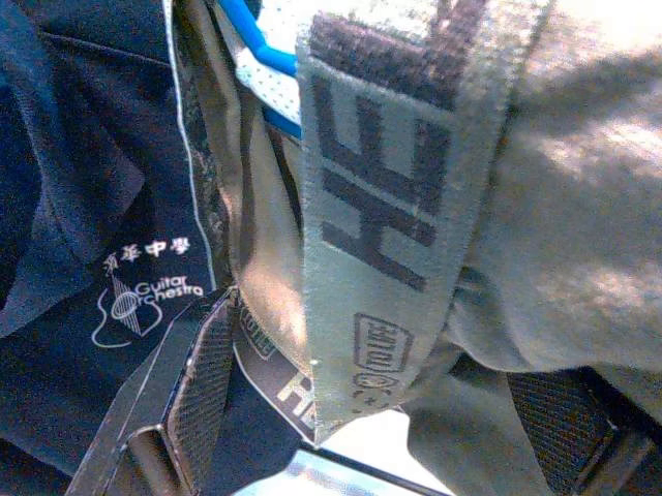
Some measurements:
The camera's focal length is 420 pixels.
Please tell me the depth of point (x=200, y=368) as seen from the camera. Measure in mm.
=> 78 millimeters, roughly.
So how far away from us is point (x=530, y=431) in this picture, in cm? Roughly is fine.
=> It's 9 centimeters away.
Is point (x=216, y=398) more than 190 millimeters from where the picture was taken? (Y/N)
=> N
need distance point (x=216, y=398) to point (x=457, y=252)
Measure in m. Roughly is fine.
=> approx 0.06 meters
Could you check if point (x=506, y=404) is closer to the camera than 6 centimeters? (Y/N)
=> N
